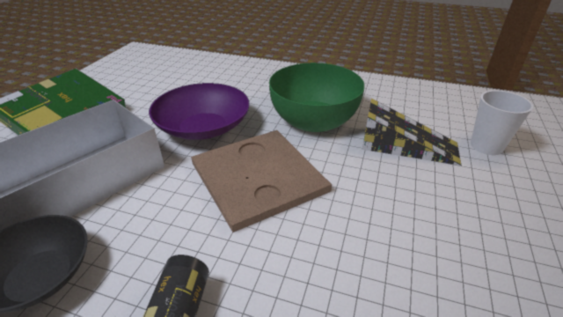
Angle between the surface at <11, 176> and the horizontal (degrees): 90 deg
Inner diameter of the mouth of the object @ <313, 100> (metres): 0.177 m
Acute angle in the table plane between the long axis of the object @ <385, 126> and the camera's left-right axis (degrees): 16 deg
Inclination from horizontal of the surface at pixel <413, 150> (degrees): 90 deg
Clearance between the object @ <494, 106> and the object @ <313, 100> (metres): 0.193 m
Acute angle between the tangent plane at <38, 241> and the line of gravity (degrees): 48 deg
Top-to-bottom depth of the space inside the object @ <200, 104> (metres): 0.044 m
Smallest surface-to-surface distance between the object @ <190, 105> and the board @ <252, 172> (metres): 0.022 m
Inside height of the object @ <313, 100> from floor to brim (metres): 0.073 m
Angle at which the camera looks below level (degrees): 38 deg
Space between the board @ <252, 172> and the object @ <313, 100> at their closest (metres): 0.025 m
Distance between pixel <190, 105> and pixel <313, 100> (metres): 0.259 m
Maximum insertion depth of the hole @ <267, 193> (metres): 0.005 m
